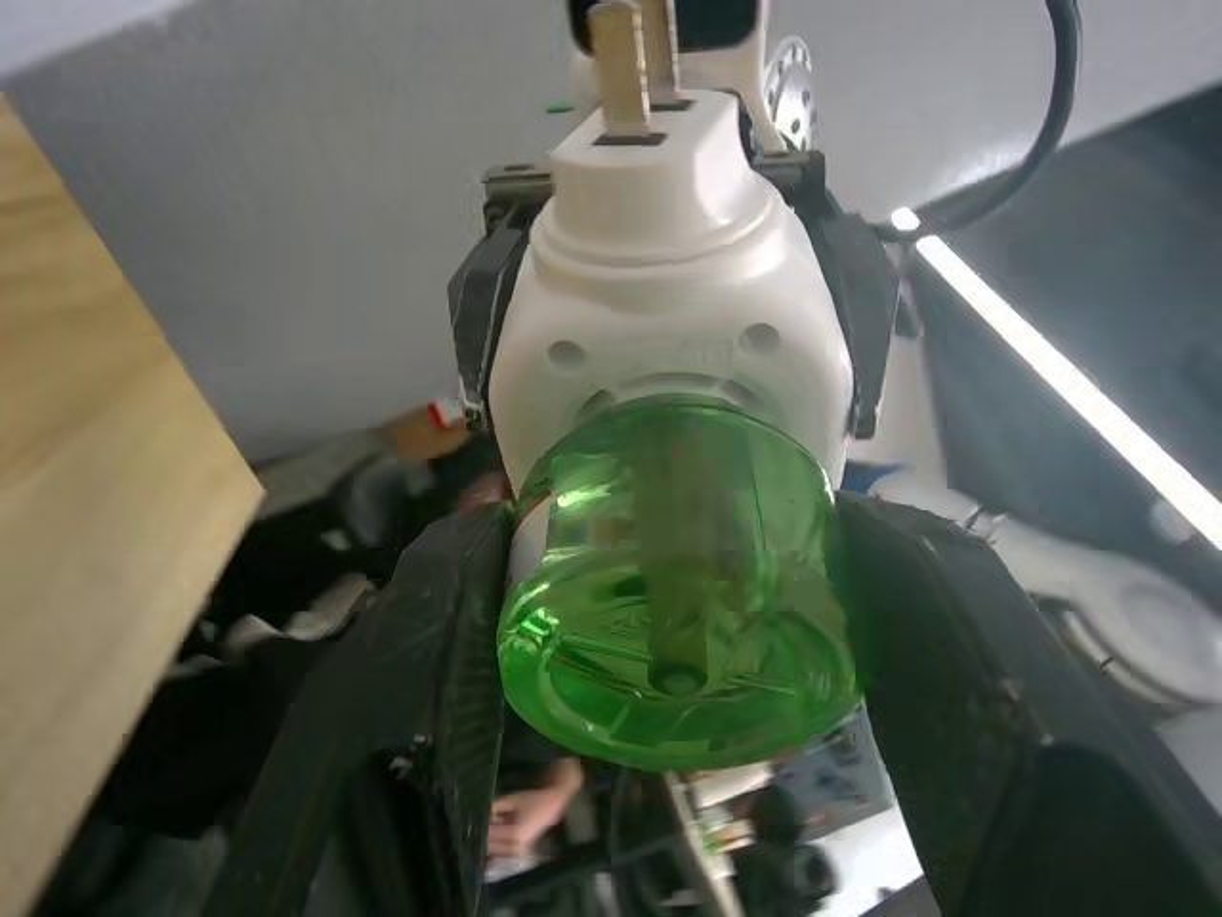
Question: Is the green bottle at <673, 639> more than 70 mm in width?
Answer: no

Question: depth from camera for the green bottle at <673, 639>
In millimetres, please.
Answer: 81

